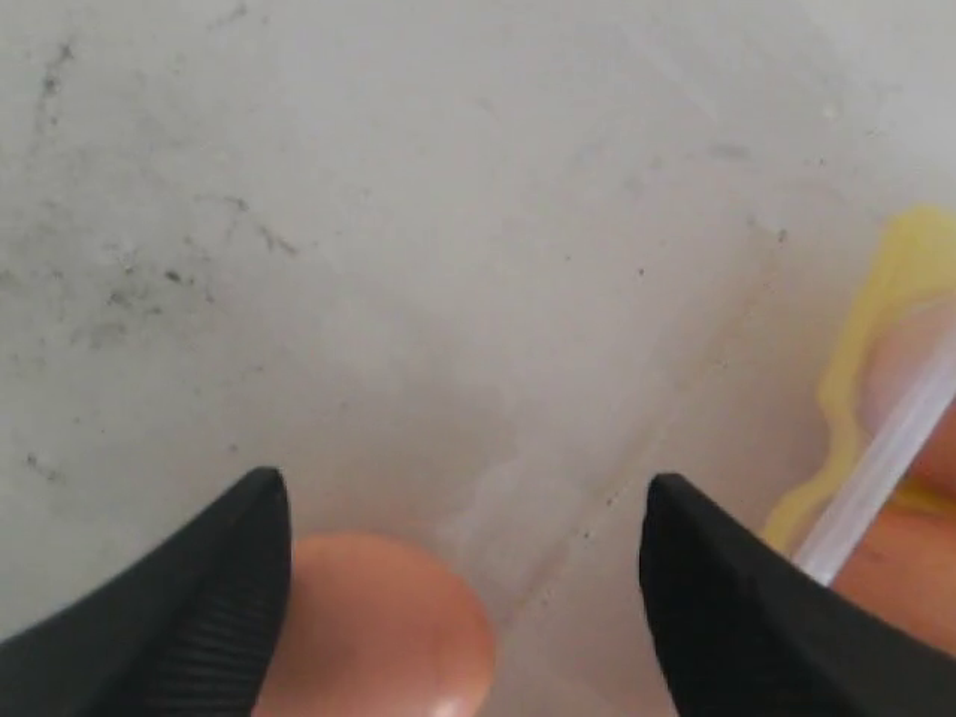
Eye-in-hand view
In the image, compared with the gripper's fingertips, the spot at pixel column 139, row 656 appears lower.
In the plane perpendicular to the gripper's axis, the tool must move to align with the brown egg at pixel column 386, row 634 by 0.5in to the left and 0.6in down.
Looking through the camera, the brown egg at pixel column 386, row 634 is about 4.6in away.
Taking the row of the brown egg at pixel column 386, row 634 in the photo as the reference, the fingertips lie above it.
